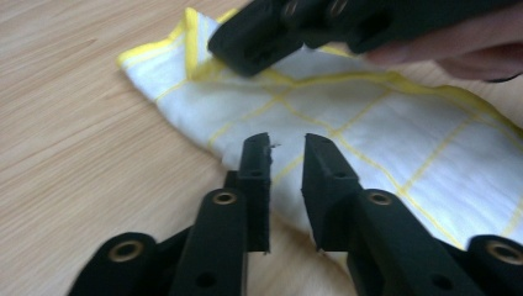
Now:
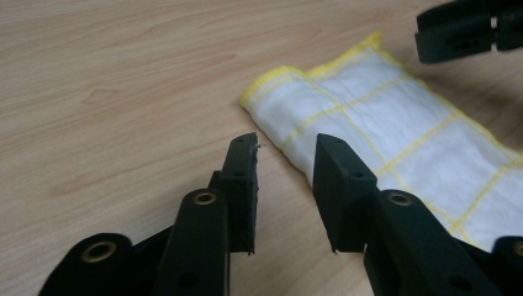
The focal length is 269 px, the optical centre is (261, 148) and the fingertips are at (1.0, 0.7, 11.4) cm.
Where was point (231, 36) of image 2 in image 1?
[92, 19]
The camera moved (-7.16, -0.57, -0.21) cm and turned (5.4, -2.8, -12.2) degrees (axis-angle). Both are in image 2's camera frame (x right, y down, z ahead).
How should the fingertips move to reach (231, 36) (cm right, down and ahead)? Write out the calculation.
Match in image 1: (92, 19)
Lens distortion: small
With the camera's turn undone = (92, 19) rotated by (-5.4, 2.8, 12.2) degrees = (143, 23)
Disparity in x = 143 − 231 = -88 px
Pixels from centre = 143 − 261 = -118 px
Depth = (focal length × move right − pixels from centre × move ahead) / disparity = (269 × (-7.16) − (-118) × (-0.21)) / (-88) = (-1926.04 − 24.78) / (-88) = -1950.82 / (-88) = 22.2 cm
Right of the camera = (x − centre x) × depth / focal length = (231 − 261) × 22.2 / 269 = -2.5 cm
Down from the camera = (y − centre y) × depth / focal length = (36 − 148) × 22.2 / 269 = -9.2 cm
From the fingertips = (right, down, depth) − fingertips = (-2.5, -9.2, 22.2) − (1.0, 0.7, 11.4) = (-3.5, -9.9, 10.8) cm
Would the fingertips close on that exact spot? no
